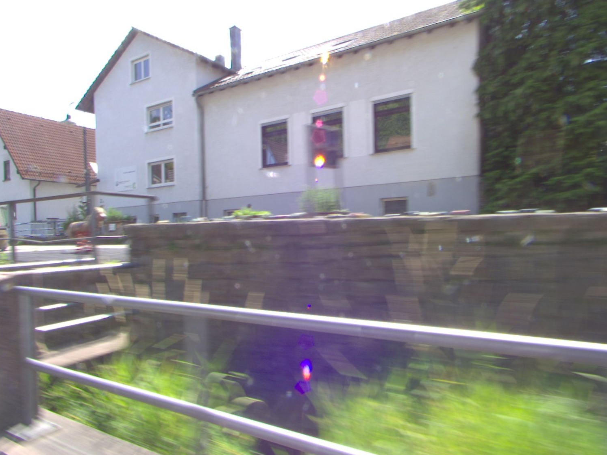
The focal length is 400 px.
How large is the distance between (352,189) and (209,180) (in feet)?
24.0

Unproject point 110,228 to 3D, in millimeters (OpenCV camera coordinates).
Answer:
(-6749, 38, 14062)

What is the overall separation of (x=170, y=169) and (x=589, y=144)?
62.0 ft

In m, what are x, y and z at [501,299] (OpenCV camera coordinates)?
(1.91, 0.67, 3.80)

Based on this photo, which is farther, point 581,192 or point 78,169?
point 78,169

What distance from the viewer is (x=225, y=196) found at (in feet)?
58.9

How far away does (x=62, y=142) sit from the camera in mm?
30027

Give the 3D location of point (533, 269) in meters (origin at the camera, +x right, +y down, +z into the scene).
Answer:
(2.22, 0.39, 3.82)

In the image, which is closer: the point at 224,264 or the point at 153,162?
the point at 224,264

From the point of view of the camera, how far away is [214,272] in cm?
425

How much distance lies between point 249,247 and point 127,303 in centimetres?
151

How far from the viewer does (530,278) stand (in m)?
3.80

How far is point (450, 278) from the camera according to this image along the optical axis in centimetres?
384

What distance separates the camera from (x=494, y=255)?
3833 mm

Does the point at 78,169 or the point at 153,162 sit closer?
the point at 153,162

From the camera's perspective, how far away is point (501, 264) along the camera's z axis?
151 inches

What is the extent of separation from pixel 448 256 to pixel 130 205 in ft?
66.7

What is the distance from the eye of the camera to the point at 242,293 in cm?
418

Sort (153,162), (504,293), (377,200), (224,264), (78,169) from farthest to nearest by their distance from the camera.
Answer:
(78,169) > (153,162) > (377,200) > (224,264) > (504,293)

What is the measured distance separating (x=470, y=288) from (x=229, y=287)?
7.98 feet

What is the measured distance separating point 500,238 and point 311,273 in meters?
1.88

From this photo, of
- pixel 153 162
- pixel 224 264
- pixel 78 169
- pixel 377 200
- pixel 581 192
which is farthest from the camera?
pixel 78 169

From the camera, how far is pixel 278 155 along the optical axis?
23.8 meters
